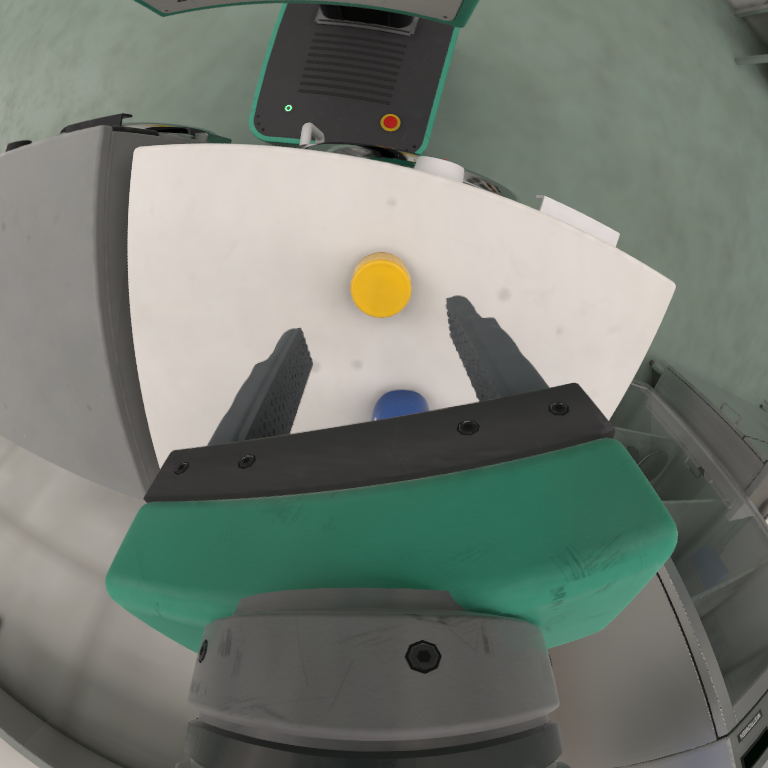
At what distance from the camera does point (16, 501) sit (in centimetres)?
59.2

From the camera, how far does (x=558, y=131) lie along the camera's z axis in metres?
0.825

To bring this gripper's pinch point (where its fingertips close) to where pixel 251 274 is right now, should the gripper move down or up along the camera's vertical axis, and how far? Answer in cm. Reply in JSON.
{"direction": "up", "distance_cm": 7.2}

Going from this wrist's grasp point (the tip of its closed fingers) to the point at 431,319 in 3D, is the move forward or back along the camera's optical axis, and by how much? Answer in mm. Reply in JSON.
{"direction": "forward", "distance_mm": 128}

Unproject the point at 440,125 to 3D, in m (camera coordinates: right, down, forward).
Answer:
(0.177, -0.812, 0.849)

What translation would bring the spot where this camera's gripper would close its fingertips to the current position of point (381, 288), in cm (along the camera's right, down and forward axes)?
(0.2, -4.6, 7.7)

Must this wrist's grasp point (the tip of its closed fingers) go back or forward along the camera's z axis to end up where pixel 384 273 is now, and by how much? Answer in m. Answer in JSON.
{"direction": "forward", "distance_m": 0.071}

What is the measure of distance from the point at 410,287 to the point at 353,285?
0.045 meters

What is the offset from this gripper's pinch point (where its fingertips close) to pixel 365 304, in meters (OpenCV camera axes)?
(-0.011, -0.035, 0.084)

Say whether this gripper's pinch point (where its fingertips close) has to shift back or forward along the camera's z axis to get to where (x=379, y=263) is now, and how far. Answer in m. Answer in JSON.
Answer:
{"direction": "forward", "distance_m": 0.066}

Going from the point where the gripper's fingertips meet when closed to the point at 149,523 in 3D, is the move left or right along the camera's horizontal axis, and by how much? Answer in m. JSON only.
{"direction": "left", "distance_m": 0.048}

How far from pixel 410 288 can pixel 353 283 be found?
4.5cm

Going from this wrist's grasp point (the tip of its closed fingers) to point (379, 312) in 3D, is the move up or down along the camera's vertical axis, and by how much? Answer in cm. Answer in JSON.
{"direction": "up", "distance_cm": 2.9}

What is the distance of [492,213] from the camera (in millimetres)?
259

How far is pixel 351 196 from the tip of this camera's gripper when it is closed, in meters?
0.147

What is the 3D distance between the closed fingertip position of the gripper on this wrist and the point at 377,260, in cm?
9.3

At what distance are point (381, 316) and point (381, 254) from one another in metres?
0.053

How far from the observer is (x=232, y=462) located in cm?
7.4

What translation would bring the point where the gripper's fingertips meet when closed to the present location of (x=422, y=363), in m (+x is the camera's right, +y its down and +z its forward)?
(0.042, 0.008, 0.152)

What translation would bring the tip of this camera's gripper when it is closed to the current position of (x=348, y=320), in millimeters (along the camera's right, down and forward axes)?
(-29, -31, 128)
